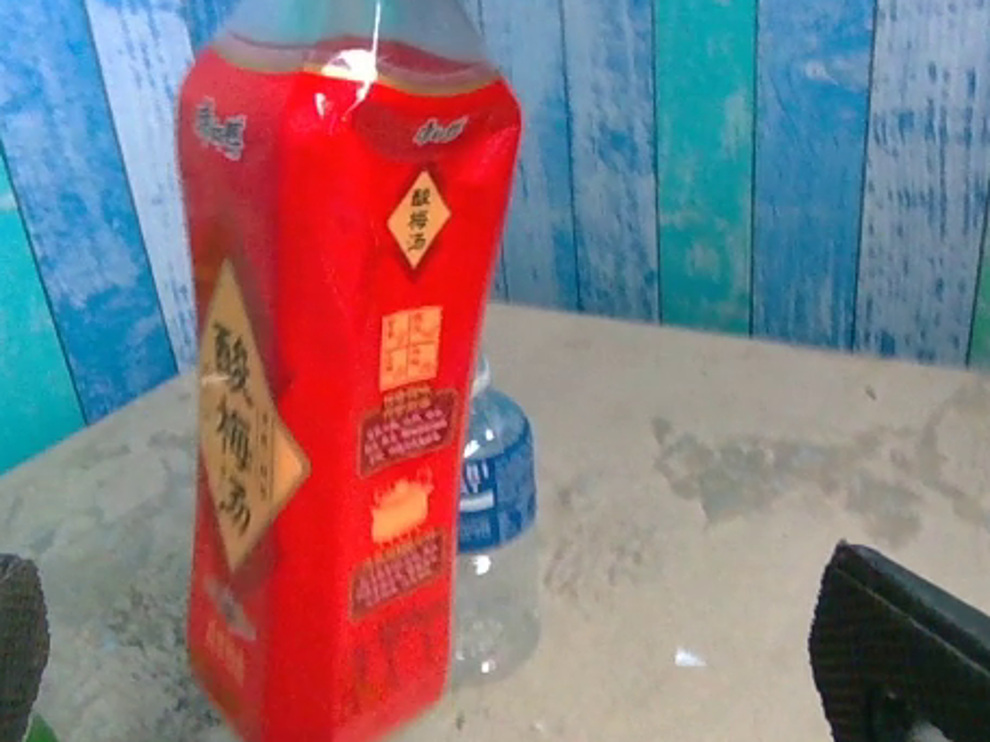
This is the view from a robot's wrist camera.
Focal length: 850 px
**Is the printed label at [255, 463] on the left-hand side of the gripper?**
Yes

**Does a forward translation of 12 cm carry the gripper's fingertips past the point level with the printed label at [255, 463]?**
Yes

